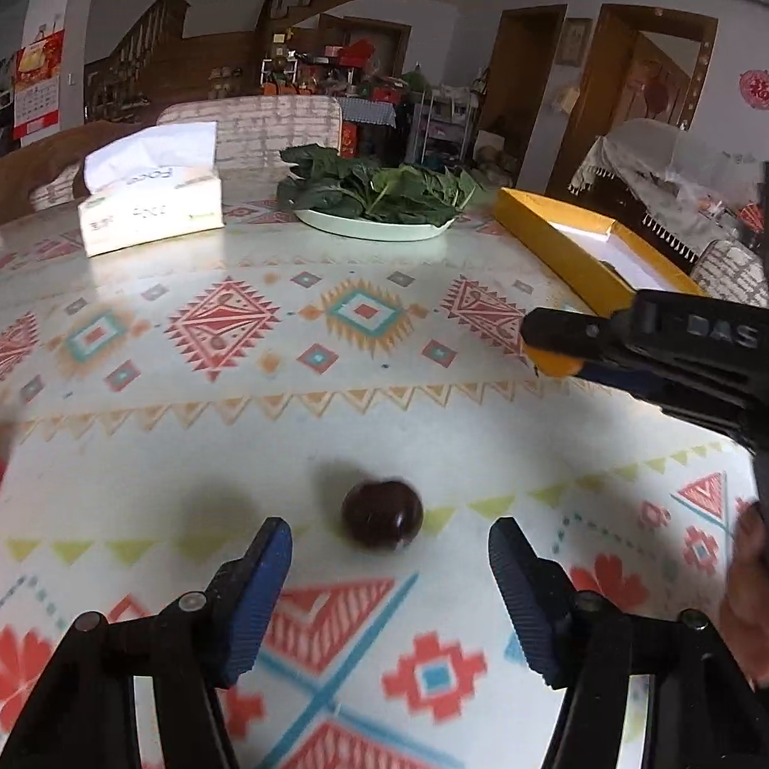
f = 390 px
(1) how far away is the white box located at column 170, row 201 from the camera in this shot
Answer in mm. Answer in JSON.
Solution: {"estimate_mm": 259}
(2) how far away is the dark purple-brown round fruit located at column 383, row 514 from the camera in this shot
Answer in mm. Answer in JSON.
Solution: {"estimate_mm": 130}
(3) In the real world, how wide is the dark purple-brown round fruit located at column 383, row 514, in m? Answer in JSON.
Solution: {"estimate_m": 0.029}
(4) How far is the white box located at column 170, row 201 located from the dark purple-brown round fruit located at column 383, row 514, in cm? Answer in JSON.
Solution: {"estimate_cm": 32.3}
